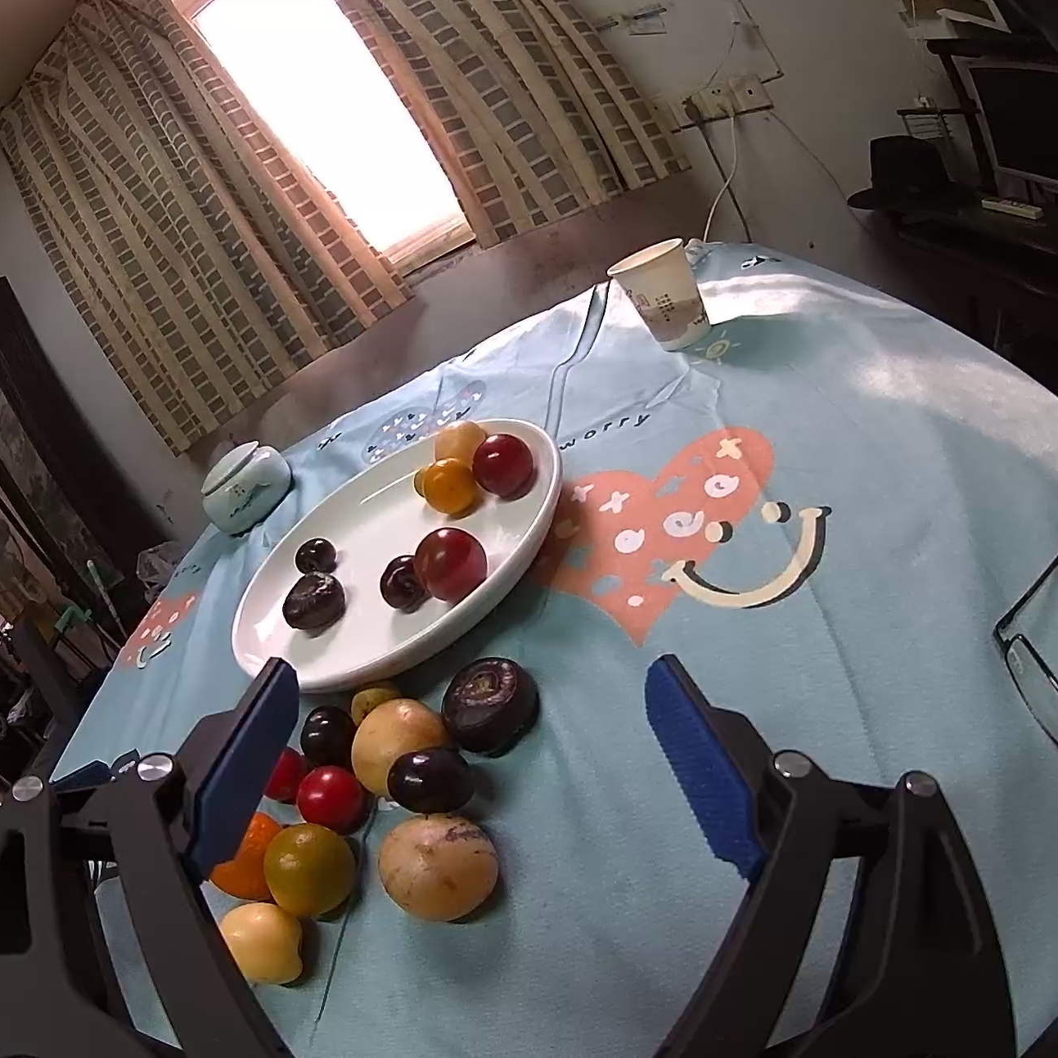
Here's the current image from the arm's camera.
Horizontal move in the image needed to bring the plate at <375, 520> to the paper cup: right.
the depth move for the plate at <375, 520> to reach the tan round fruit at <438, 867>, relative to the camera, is closer
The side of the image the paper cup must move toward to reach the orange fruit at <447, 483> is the left.
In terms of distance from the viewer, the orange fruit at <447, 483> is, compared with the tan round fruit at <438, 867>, farther.
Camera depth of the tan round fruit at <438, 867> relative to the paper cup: closer.
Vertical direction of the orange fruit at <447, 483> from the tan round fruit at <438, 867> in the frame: up
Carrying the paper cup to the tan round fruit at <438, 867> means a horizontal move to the left in the frame.
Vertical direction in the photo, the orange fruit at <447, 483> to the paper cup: up.
